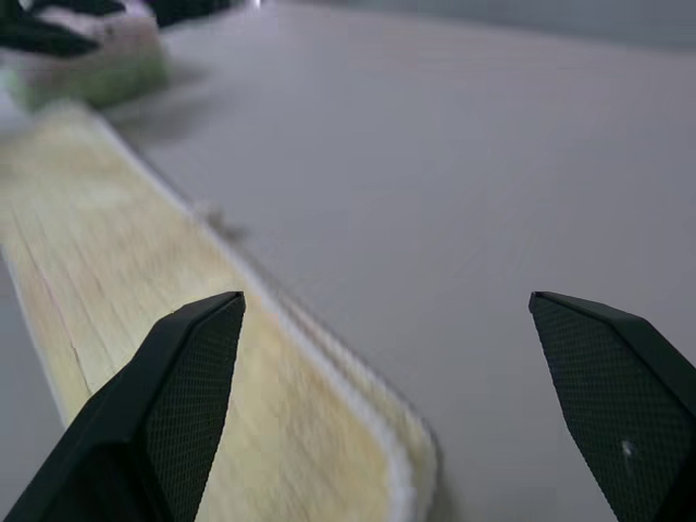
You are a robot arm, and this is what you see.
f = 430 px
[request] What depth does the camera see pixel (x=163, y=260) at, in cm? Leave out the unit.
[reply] 25.9
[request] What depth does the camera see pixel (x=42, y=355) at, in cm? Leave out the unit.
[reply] 22.3
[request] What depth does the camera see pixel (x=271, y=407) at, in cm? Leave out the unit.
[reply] 18.5
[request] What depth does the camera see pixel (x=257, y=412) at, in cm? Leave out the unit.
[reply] 18.3
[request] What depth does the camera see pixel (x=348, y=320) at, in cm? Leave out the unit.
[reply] 22.1
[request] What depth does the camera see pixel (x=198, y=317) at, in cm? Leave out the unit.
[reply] 7.8
